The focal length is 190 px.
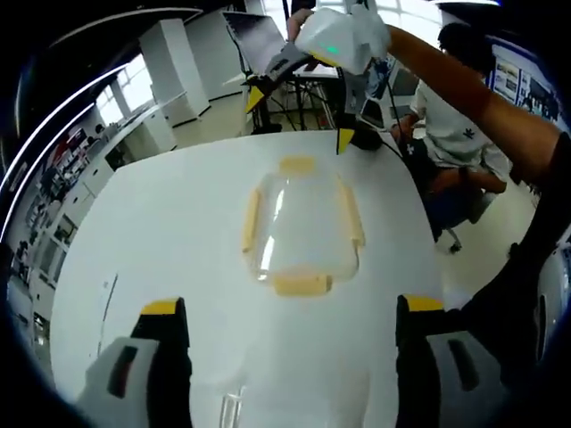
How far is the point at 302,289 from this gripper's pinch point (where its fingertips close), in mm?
99

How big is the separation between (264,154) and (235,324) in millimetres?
342

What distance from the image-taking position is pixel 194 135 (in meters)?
2.54

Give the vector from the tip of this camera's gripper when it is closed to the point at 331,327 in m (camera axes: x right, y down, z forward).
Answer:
(0.048, 0.077, 0.054)

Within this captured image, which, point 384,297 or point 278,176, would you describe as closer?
point 384,297

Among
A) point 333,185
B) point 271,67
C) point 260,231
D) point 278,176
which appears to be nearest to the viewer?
point 271,67

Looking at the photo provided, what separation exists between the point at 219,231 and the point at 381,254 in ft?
0.80

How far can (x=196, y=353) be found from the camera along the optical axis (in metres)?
0.17

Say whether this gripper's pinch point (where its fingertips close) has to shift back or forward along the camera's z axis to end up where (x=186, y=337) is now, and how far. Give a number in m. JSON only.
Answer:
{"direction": "back", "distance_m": 0.053}

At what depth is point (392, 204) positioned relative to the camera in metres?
0.27

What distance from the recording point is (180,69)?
2.38 metres

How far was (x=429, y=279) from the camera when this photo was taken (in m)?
0.18

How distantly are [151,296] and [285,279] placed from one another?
228 millimetres

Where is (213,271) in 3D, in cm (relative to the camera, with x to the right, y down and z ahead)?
(-10.9, 8.3, 24.4)

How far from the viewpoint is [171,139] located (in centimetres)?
234.9

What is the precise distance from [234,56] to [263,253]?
15.259 ft

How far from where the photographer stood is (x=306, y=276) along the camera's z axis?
222 millimetres

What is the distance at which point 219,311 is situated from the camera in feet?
0.68

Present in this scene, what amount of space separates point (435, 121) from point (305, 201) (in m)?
0.76

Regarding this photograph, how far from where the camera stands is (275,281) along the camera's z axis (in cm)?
22.5

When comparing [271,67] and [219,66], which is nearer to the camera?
[271,67]

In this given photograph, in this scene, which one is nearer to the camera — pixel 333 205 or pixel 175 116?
pixel 333 205

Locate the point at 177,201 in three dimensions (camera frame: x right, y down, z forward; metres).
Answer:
(-0.248, -0.027, 0.360)

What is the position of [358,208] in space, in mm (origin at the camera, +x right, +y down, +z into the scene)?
(104, -8, 276)

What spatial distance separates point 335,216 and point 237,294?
17.6cm

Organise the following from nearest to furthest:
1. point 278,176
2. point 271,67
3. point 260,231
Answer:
point 271,67 → point 260,231 → point 278,176

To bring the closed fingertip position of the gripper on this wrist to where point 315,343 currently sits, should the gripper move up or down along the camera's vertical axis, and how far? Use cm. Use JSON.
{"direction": "down", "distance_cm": 9.2}
